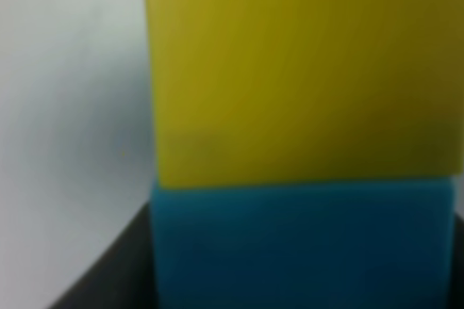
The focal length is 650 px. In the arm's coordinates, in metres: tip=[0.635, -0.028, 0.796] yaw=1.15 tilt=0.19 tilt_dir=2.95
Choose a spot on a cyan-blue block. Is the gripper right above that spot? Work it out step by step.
Cyan-blue block: pixel (303, 251)
Where the gripper would land: (276, 232)
Gap right in the picture: about 0.003 m
Gap up in the picture: about 0.007 m (measured in the arm's xy plane; from this camera angle, the point appears below the landing spot)
Picture right, in the arm's axes = (cos(yaw), sin(yaw)) = (cos(1.15), sin(1.15)) = (0.408, 0.913)
Picture up, in the arm's axes = (-sin(yaw), cos(yaw)) = (-0.913, 0.408)
Move = gap right * picture right + gap up * picture up = 0.003 * (0.408, 0.913) + 0.007 * (-0.913, 0.408) = (-0.005, 0.006) m
Goal = tip + move = (0.635, -0.028) + (-0.005, 0.006) = (0.630, -0.022) m
Distance to move = sqrt((-0.005)^2 + 0.006^2) = 0.008 m
Lined up (within 0.02 m)? 0.008 < 0.02, so yes
